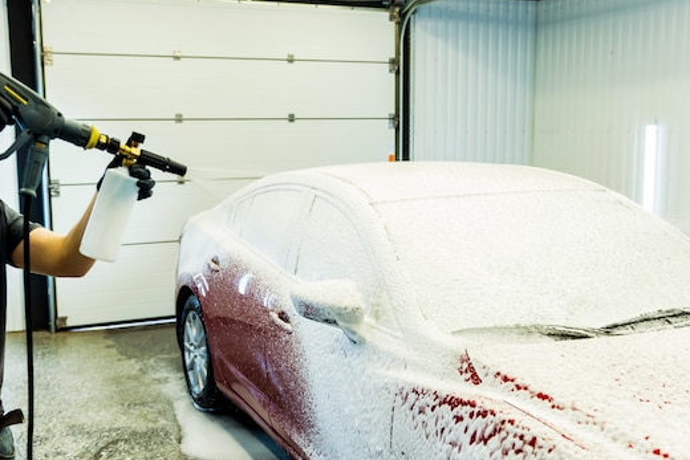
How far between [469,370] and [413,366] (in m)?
0.24

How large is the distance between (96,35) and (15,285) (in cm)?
238

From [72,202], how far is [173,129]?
116cm

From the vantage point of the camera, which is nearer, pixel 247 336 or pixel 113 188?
pixel 113 188

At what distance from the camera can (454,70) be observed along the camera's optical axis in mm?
8617

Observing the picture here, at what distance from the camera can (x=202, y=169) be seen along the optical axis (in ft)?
24.3

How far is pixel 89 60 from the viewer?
687 cm

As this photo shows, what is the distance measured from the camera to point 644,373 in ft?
7.20

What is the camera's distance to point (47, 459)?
4.09m

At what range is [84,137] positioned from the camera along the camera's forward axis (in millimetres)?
2176

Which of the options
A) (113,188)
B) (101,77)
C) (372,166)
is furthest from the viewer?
(101,77)

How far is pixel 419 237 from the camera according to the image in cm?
296

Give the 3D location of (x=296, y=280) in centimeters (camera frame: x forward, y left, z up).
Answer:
(342, 22, -22)

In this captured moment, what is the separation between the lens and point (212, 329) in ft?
14.0

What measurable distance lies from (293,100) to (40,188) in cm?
260

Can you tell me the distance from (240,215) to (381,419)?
2.06m

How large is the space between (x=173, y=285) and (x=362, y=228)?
469 cm

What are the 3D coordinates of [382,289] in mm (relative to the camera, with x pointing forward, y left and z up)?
(2792, -137, -217)

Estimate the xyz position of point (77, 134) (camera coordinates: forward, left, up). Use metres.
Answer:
(2.16, 0.76, 0.27)

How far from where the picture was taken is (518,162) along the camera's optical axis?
9.14 m

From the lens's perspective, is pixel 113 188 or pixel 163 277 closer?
pixel 113 188

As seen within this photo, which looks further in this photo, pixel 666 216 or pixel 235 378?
pixel 666 216

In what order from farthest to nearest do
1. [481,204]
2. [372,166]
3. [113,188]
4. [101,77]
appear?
[101,77], [372,166], [481,204], [113,188]
